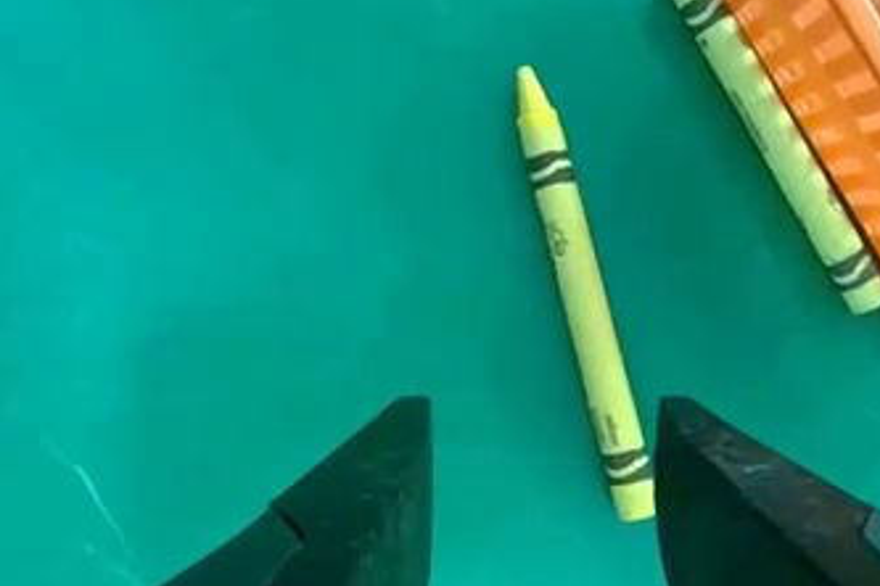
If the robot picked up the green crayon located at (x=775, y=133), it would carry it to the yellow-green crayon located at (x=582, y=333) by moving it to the left in the frame.
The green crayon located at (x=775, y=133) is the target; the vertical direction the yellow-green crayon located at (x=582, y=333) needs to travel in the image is up.
